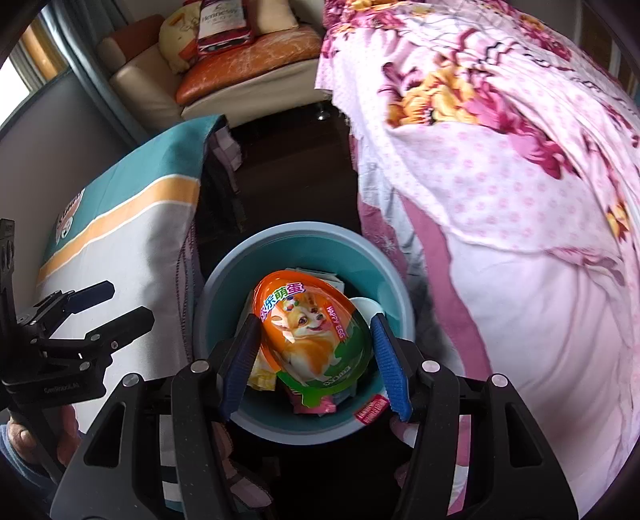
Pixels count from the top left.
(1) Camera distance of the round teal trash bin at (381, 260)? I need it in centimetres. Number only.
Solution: 23.9
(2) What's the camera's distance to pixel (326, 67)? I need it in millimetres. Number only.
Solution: 459
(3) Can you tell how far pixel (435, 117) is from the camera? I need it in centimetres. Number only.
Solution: 16.5
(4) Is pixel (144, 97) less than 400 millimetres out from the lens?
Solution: nope
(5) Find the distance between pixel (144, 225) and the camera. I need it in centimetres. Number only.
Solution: 25.9
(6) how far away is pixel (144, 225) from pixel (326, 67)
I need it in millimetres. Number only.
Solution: 524
